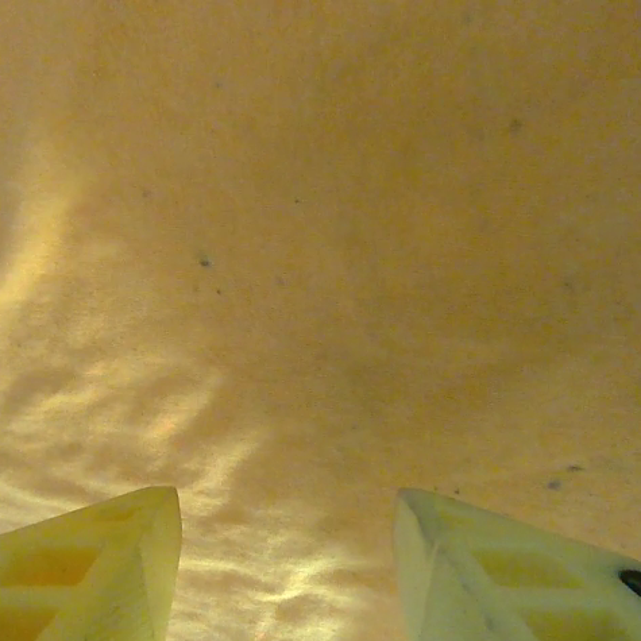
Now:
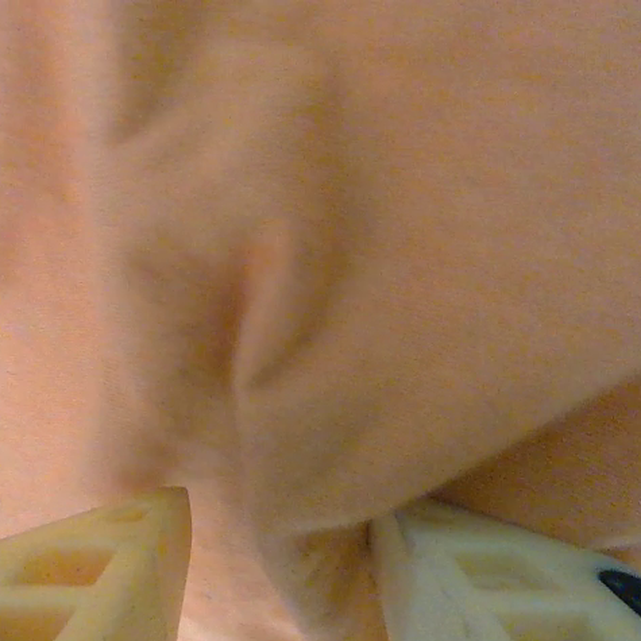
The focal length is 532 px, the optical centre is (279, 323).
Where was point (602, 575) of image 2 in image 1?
on the gripper
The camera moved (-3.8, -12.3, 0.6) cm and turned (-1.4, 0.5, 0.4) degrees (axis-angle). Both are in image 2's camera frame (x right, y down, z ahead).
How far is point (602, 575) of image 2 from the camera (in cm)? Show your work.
In image 1: it moves with the camera, so can't triangulate
Depth by eye ≈ 6.2 cm
